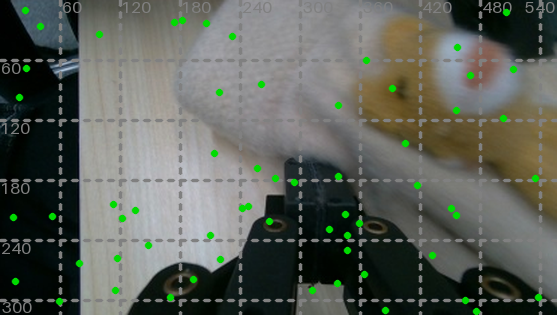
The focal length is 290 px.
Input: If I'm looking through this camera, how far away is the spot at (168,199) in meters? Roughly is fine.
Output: 0.13 m
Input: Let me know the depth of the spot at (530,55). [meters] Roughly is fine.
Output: 0.09 m
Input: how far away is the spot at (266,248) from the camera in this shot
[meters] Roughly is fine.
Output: 0.06 m
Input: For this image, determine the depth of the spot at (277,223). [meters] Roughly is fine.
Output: 0.07 m
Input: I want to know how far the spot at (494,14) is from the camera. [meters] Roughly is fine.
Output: 0.09 m
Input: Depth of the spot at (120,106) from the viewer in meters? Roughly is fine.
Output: 0.15 m
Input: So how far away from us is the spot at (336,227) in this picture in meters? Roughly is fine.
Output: 0.07 m
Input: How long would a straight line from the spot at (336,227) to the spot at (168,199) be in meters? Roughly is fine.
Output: 0.08 m
